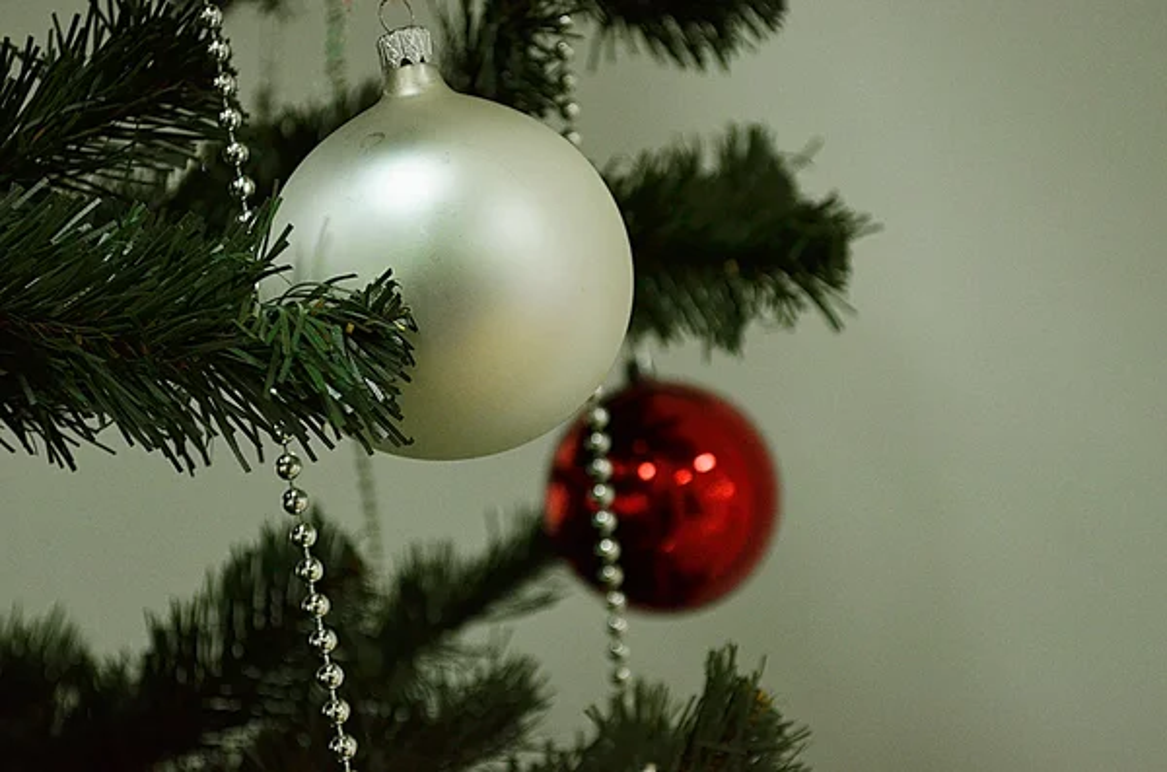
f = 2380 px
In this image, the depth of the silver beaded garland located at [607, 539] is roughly 62.3 cm.
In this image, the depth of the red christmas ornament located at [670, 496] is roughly 63.2 cm.
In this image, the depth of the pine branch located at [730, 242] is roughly 58.7 cm.
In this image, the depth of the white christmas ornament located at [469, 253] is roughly 43.6 cm.
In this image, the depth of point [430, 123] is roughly 44.8 cm.
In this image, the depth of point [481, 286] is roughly 43.6 cm.
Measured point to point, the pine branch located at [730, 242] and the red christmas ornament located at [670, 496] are 8.0 cm apart.
